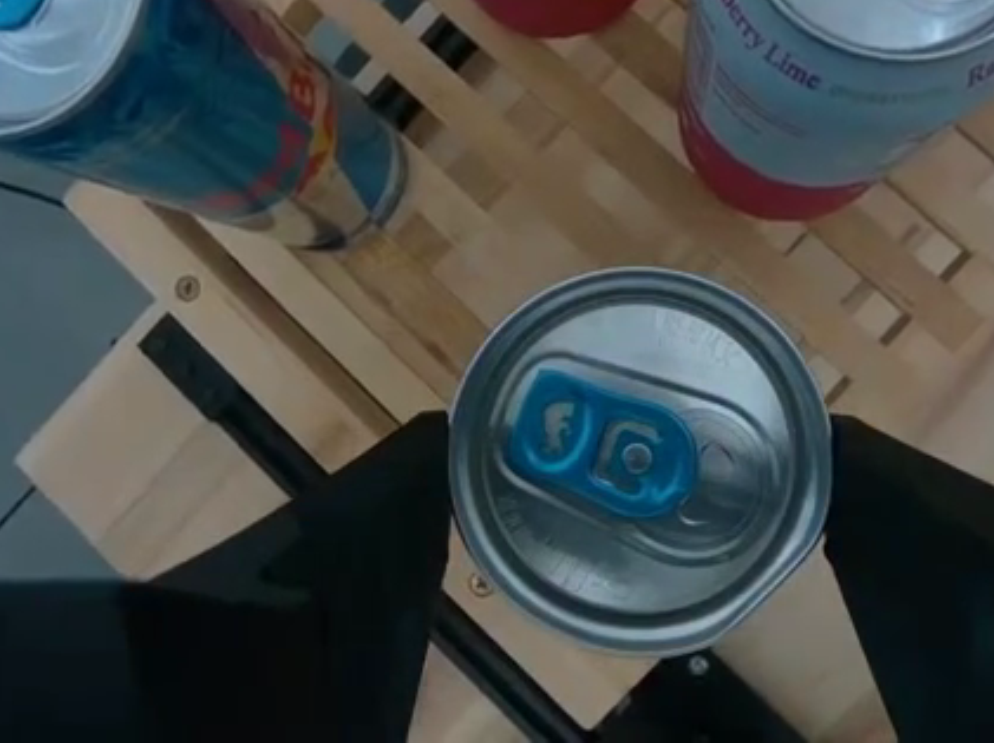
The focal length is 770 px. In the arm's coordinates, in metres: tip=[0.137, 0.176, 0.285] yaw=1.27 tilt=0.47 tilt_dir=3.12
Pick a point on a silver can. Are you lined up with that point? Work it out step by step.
Silver can: at (636, 461)
Spot straight below the gripper: (654, 459)
Offset right in the image ≈ -0.002 m
Offset up in the image ≈ 0.000 m
Image right, in the arm's axes = (cos(yaw), sin(yaw)) = (cos(1.27), sin(1.27)) = (0.296, 0.955)
Image up, in the arm's axes = (-sin(yaw), cos(yaw)) = (-0.955, 0.296)
Move = offset right · image right + offset up · image up = -0.002 · (0.296, 0.955) + 0.000 · (-0.955, 0.296) = (-0.001, -0.002) m
New position = tip + move = (0.137, 0.176) + (-0.001, -0.002) = (0.136, 0.174) m
Distance to move = √((-0.001)² + (-0.002)²) = 0.002 m
Lined up (within 0.02 m)? 0.002 < 0.02, so yes
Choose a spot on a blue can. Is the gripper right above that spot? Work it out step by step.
Blue can: at (105, 57)
Spot straight below the gripper: (654, 459)
Offset right in the image ≈ -0.087 m
Offset up in the image ≈ 0.063 m
Image right, in the arm's axes = (cos(yaw), sin(yaw)) = (cos(1.27), sin(1.27)) = (0.296, 0.955)
Image up, in the arm's axes = (-sin(yaw), cos(yaw)) = (-0.955, 0.296)
Move = offset right · image right + offset up · image up = -0.087 · (0.296, 0.955) + 0.063 · (-0.955, 0.296) = (-0.086, -0.064) m
New position = tip + move = (0.137, 0.176) + (-0.086, -0.064) = (0.051, 0.112) m
Distance to move = √((-0.086)² + (-0.064)²) = 0.107 m
Lined up (within 0.02 m)? 0.107 ≥ 0.02, so no
